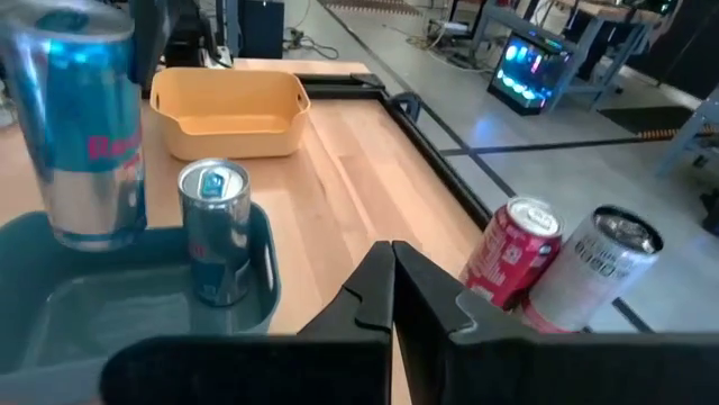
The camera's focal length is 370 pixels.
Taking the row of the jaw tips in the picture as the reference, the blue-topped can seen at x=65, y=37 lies above it.
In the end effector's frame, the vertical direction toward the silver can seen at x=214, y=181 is down.
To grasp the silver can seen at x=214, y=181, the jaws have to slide left.
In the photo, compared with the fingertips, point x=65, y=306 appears lower.
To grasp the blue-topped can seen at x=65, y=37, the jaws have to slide left.
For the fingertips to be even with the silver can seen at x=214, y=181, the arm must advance 6.6 inches.
